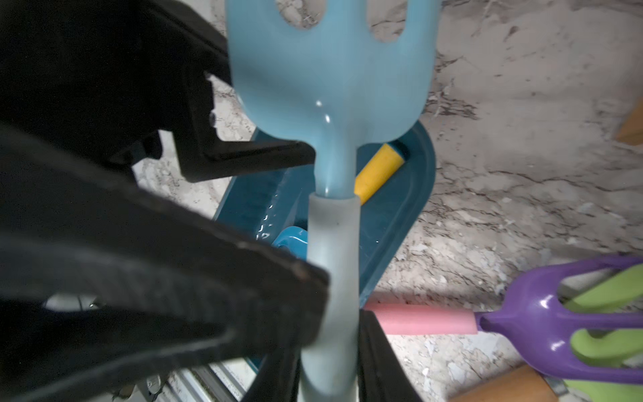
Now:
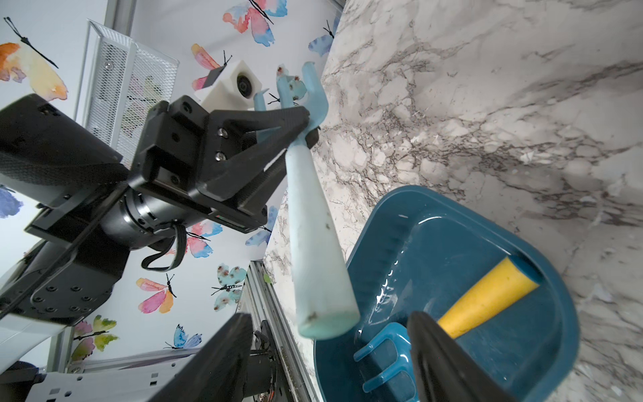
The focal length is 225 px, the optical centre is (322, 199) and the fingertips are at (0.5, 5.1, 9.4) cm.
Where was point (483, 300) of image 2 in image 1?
[367, 181]
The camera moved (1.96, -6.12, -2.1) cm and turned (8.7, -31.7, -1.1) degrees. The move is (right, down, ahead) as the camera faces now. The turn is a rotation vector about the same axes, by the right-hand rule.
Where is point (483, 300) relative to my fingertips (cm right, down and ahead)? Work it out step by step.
Match in image 1: (367, 181)
Lens distortion: small, but non-square pixels can throw off triangulation
Depth by eye ≈ 18.2 cm
Right of the camera ≈ 13.0 cm
Down from the camera ≈ 7.7 cm
Offset = (right, down, depth) − fingertips = (13.0, 7.7, 18.2) − (0.5, 5.1, 9.4) = (12.5, 2.6, 8.8) cm
Between the fingers? no
